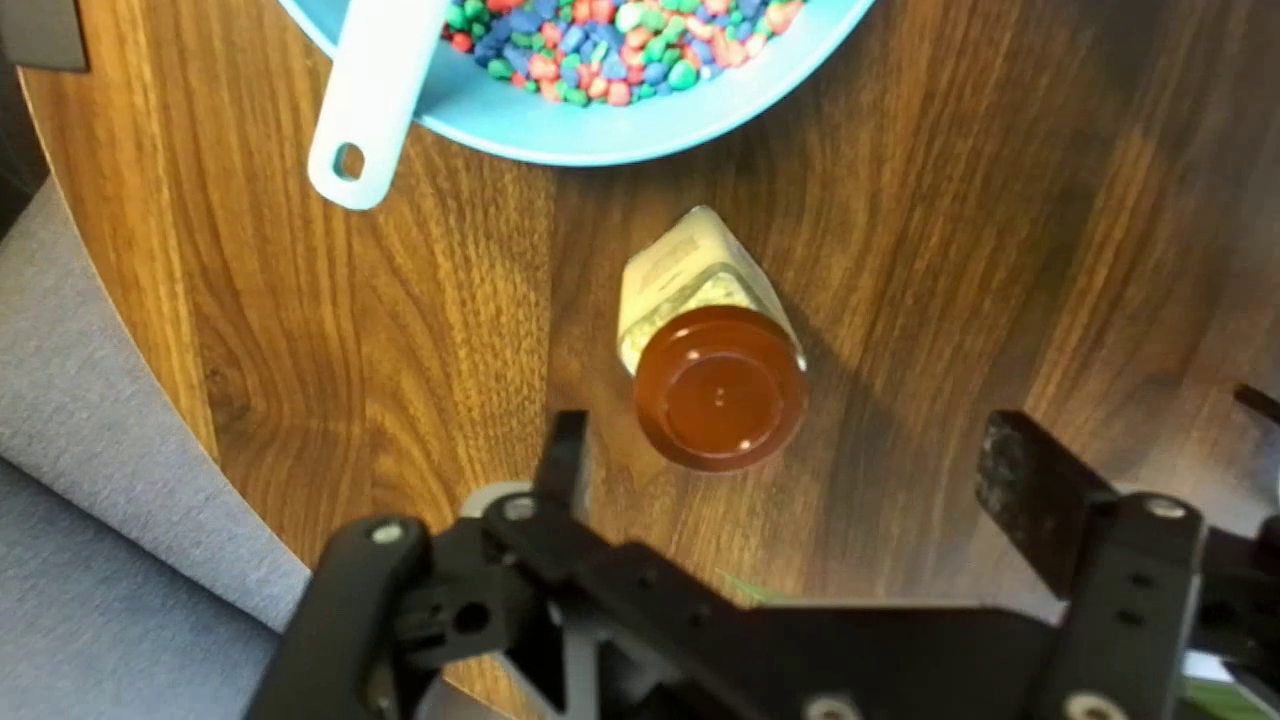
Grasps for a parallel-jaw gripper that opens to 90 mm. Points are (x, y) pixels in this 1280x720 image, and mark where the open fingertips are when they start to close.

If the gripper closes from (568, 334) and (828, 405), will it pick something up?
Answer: Yes

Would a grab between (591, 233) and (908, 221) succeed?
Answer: No

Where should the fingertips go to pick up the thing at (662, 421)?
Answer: [[594, 377], [829, 328]]

